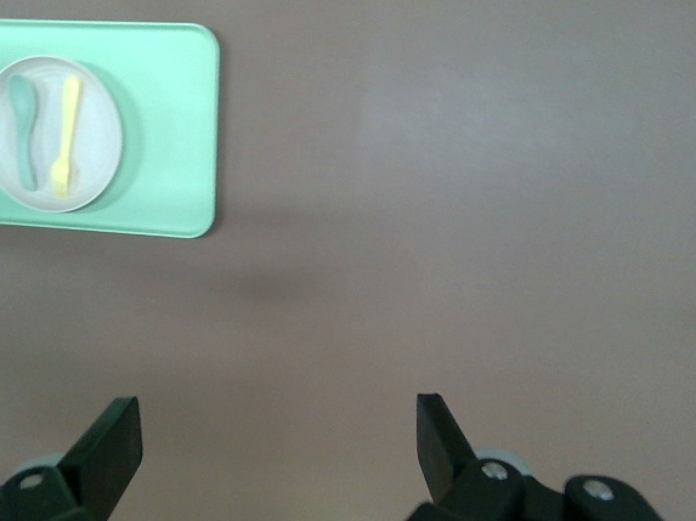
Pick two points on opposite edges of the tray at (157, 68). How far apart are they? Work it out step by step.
True span ≈ 26.8 cm
Edges: (73, 228), (78, 21)
Apparent span = √((78 − 73)² + (228 − 21)²) = 207 px
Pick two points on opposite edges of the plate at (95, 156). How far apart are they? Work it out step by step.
True span ≈ 19.7 cm
Edges: (49, 57), (49, 211)
Apparent span = 211 − 57 = 154 px
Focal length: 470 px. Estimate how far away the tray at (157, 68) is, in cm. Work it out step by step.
Depth = focal length × true span / apparent span = 470 × 26.8 / 207 = 60.9 cm
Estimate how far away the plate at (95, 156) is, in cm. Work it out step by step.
Depth = focal length × true span / apparent span = 470 × 19.7 / 154 = 60.1 cm
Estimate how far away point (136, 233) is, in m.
0.625
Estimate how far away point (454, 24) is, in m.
0.540
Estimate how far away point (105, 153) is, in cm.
60.8
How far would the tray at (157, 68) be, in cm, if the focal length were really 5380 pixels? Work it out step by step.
Depth = focal length × true span / apparent span = 5380 × 26.8 / 207 = 696.5 cm
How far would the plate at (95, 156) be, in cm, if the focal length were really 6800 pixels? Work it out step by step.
Depth = focal length × true span / apparent span = 6800 × 19.7 / 154 = 869.9 cm
